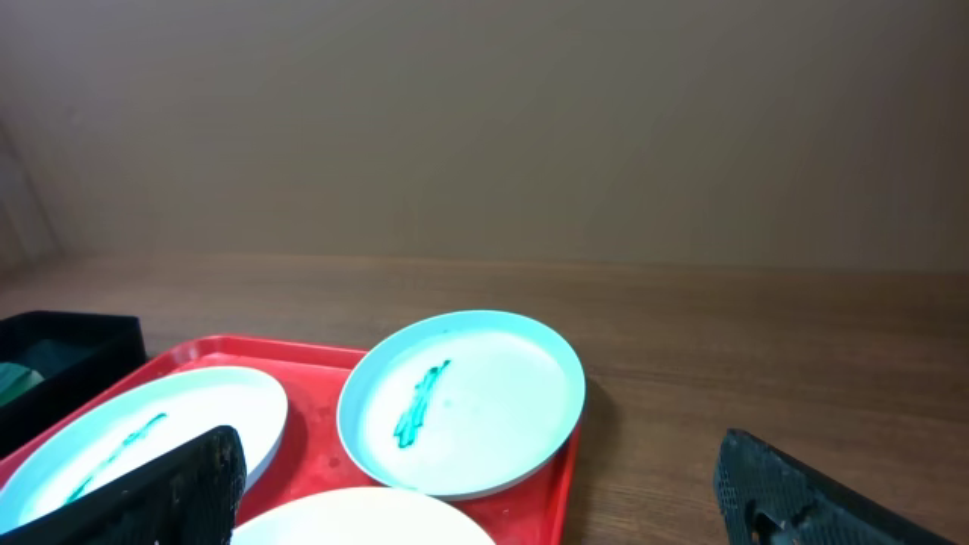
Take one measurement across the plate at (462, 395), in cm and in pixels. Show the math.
Real size ≈ 18.0 cm
Edge pixels: (338, 404), (582, 404)
Apparent size = 582 - 338 = 244 px
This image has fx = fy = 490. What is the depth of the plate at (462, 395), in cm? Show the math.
Distance from the camera = focal length × real size / apparent size = 490 × 18.0 / 244 = 36.1 cm
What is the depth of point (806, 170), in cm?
52.5
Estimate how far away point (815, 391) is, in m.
0.375
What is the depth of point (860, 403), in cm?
35.9
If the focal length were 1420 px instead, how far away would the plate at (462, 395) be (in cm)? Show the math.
Distance from the camera = focal length × real size / apparent size = 1420 × 18.0 / 244 = 104.8 cm
